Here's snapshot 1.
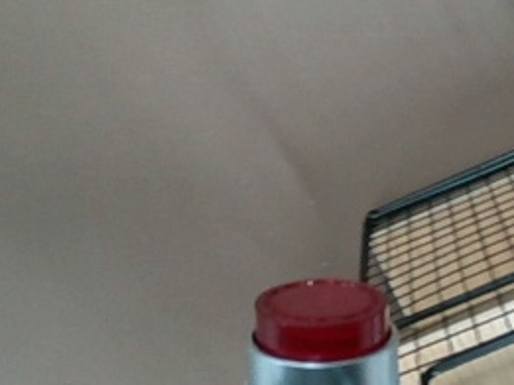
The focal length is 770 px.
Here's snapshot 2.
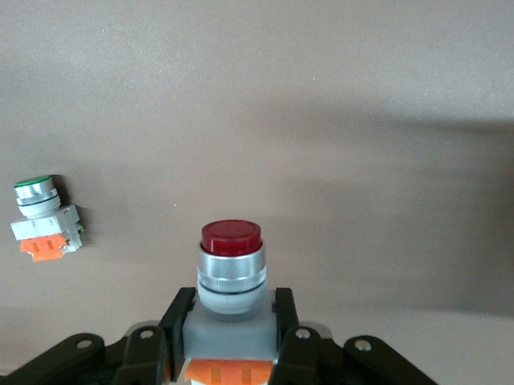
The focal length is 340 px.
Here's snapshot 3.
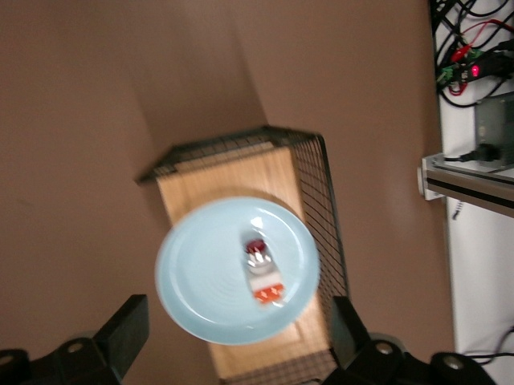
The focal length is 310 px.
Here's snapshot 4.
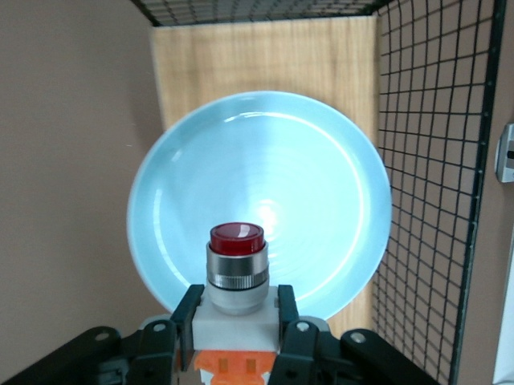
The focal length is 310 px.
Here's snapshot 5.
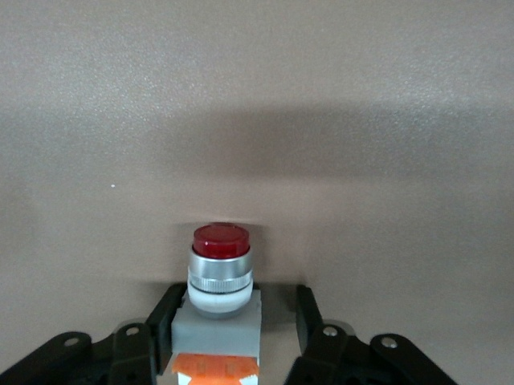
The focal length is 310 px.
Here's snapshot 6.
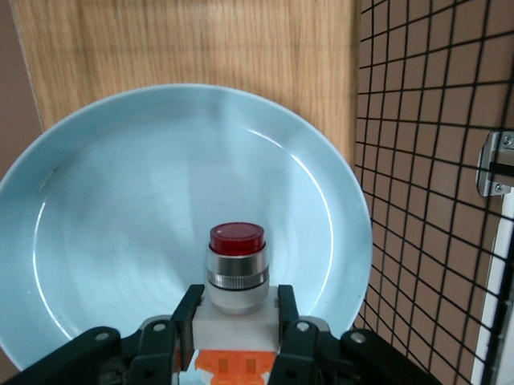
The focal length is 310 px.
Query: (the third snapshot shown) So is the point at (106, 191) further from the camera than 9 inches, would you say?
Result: yes
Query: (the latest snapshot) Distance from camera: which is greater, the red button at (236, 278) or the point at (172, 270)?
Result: That would be the point at (172, 270).
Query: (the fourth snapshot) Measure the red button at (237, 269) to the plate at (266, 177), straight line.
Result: They're about 4.3 inches apart.
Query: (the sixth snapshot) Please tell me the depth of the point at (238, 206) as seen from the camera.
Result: Somewhere near 6.4 inches.
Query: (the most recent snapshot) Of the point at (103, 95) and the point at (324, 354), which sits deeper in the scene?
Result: The point at (103, 95), I'd say.
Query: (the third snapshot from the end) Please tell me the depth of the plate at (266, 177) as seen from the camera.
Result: It's 8.9 inches away.
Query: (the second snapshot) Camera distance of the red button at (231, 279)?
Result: I'd estimate 5.0 inches.
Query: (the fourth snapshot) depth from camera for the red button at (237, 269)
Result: That's 4.9 inches.
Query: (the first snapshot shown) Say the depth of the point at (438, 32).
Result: That's 17.1 inches.
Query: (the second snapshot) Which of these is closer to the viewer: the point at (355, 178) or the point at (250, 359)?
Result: It's the point at (250, 359).
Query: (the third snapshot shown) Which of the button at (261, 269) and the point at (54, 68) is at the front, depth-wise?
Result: That's the button at (261, 269).
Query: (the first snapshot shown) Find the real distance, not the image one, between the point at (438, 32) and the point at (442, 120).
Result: Somewhere around 2.1 inches.
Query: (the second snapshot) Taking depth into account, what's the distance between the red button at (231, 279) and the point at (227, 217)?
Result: approx 6.2 inches
